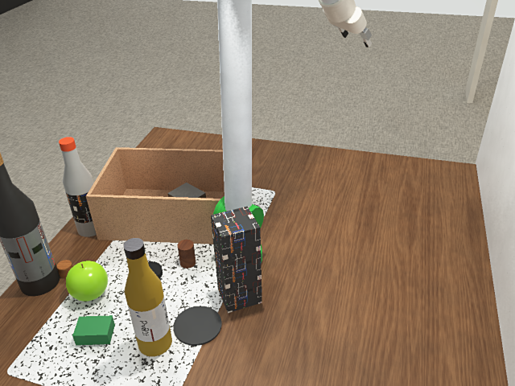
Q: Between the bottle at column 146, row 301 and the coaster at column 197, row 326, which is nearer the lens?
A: the bottle
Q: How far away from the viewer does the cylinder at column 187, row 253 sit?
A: 101.4 cm
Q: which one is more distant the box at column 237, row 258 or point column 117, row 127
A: point column 117, row 127
